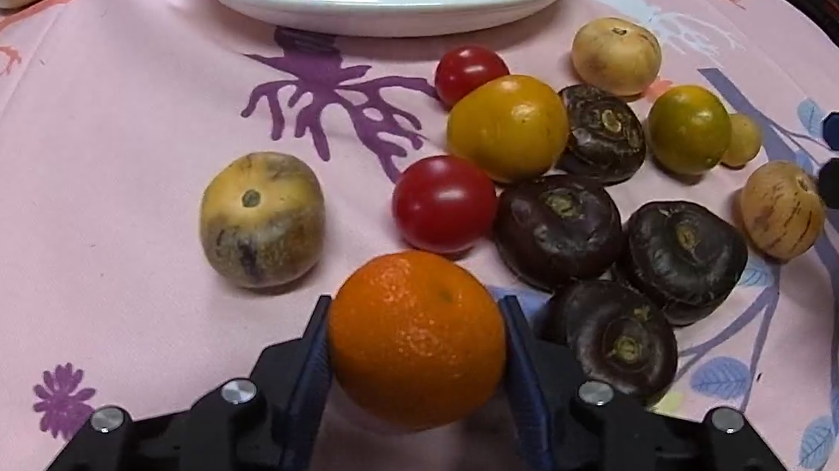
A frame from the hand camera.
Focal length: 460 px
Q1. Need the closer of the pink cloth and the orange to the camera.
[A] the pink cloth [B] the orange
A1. [B]

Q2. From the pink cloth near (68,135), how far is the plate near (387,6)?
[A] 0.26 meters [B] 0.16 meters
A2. [B]

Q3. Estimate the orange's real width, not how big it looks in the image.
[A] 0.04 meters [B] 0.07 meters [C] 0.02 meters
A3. [A]

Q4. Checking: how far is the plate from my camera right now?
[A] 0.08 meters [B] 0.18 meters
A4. [B]

